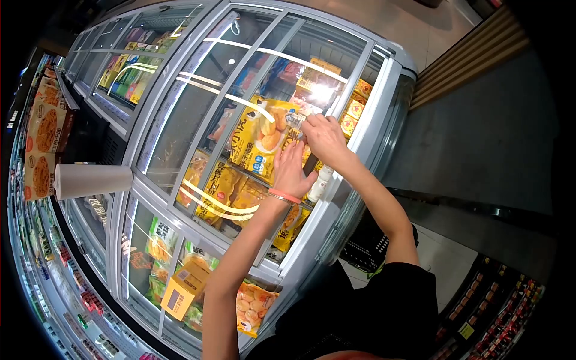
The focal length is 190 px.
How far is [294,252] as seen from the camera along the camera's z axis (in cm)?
47.1

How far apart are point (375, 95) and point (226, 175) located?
2.126 ft

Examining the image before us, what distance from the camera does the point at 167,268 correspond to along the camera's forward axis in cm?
69.9

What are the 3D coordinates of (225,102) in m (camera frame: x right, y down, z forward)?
(-0.290, -0.378, 0.809)

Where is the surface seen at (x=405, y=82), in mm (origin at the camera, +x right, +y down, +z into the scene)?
(497, -401, 565)

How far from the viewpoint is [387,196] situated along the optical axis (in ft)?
1.069

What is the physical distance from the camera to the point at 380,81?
43.1 centimetres

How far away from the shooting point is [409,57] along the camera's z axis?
0.423 metres

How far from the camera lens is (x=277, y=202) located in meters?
0.348

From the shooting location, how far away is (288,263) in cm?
46.8

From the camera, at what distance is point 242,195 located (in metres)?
0.883

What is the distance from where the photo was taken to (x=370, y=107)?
43.6 cm

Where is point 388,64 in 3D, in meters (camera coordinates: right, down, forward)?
(0.323, -0.361, 0.426)

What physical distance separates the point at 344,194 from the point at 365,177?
10.9 cm

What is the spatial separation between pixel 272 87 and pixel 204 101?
0.362 m

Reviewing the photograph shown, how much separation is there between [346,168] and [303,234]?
0.716 feet

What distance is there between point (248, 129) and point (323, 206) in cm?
45.1

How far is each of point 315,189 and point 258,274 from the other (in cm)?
41.9
